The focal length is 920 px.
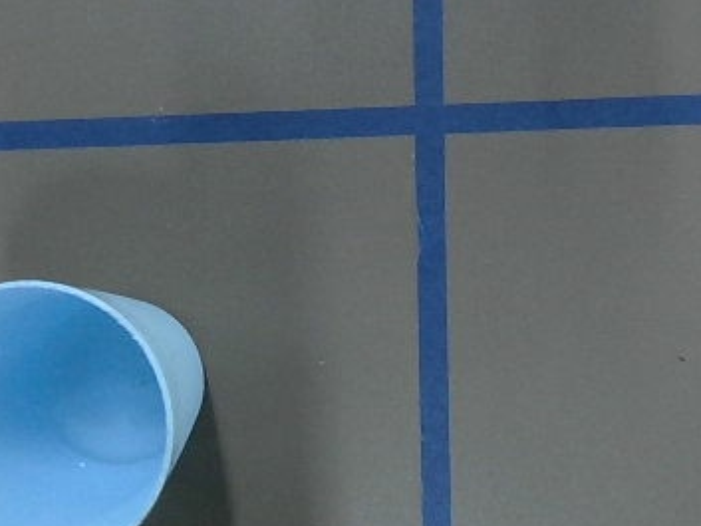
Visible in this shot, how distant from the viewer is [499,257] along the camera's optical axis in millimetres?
313

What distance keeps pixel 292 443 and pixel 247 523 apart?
33 mm

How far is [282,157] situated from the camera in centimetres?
31.6

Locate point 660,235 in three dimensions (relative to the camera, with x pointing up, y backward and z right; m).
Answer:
(0.009, -0.309, 0.104)

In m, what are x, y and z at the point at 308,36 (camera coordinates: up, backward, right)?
(0.078, -0.314, -0.014)

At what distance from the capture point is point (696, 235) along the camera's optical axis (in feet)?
1.012

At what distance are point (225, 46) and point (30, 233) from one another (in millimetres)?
95

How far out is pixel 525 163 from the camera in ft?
1.020

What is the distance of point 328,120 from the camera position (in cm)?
31.4

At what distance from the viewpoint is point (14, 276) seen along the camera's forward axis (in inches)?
12.73

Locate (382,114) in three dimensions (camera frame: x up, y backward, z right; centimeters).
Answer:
(5.1, -31.3, 1.1)

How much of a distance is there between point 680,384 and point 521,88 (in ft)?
0.372

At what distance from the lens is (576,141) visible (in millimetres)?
310

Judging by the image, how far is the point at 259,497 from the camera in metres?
0.320

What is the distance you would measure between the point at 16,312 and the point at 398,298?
0.124 metres

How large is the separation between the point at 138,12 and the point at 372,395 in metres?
0.156

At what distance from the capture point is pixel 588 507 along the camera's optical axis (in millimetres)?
314

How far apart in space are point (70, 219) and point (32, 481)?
0.299ft
